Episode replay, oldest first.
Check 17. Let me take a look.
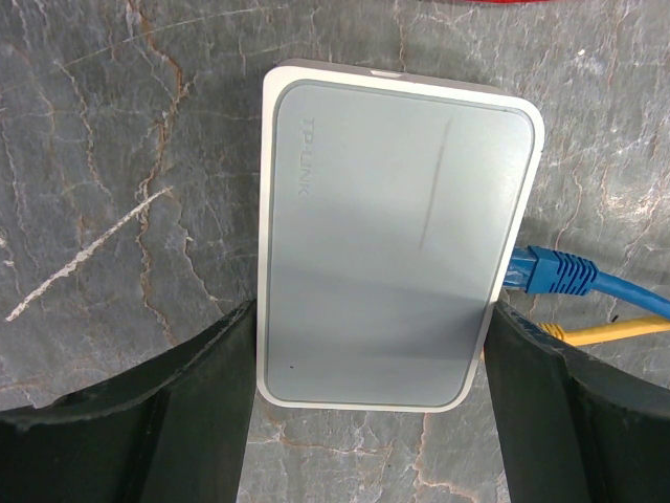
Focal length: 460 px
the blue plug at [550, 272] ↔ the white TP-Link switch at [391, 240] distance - 2.1 inches
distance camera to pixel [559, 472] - 3.3 inches
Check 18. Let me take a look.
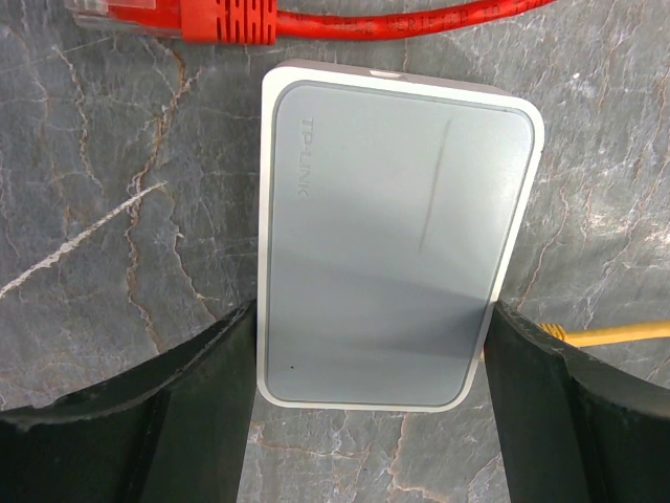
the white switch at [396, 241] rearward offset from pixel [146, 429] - 1.8 inches
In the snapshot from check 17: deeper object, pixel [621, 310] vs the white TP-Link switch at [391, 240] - pixel [621, 310]
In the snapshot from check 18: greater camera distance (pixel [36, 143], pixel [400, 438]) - pixel [400, 438]
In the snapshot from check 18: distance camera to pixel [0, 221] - 5.3 inches
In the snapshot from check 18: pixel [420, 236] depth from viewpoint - 4.7 inches
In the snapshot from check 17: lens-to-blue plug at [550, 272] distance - 5.3 inches
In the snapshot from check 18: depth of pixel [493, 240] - 4.7 inches
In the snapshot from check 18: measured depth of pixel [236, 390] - 4.7 inches
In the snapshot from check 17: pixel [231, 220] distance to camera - 5.6 inches
